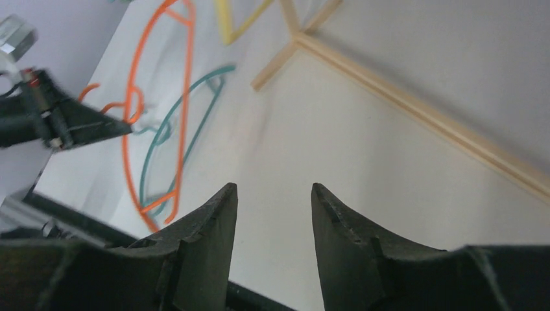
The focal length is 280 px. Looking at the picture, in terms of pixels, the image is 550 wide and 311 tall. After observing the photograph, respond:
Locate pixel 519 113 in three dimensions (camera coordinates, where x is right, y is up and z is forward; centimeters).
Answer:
(38.6, 6.8, 44.0)

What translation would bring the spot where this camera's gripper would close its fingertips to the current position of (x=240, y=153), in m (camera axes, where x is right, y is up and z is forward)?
(-0.072, 0.022, 0.412)

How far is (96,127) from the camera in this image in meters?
0.374

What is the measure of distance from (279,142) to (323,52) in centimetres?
19.4

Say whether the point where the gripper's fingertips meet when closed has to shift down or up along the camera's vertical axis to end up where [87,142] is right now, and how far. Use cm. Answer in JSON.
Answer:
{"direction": "up", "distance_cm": 3.5}

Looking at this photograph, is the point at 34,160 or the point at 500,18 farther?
the point at 34,160

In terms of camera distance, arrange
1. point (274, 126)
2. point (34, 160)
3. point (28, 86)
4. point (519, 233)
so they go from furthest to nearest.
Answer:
1. point (34, 160)
2. point (274, 126)
3. point (519, 233)
4. point (28, 86)

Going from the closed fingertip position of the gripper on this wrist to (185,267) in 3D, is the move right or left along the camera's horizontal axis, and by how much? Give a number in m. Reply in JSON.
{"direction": "left", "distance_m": 0.019}

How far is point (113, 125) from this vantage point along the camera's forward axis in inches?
15.34

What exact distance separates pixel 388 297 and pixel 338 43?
0.587 m

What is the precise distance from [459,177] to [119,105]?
2.484ft

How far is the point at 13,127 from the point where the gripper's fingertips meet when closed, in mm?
349

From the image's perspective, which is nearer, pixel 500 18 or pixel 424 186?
pixel 424 186

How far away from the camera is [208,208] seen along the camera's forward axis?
0.107m

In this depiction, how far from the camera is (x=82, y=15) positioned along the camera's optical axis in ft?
2.562

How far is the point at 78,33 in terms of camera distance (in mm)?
783

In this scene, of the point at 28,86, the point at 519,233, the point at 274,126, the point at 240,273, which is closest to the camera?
the point at 28,86

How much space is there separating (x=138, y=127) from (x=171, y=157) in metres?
0.132

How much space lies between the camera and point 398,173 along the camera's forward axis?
18.30 inches

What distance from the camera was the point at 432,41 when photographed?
1.693 feet

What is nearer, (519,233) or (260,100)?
(519,233)

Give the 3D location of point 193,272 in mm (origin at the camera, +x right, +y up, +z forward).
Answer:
(-21, -29, 70)

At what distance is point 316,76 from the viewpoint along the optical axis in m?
0.564

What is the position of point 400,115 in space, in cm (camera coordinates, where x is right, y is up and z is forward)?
(21.8, 7.2, 49.3)

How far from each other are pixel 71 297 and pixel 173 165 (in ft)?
1.968

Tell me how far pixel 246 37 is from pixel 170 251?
65.8cm

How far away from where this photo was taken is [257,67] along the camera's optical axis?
0.614 meters
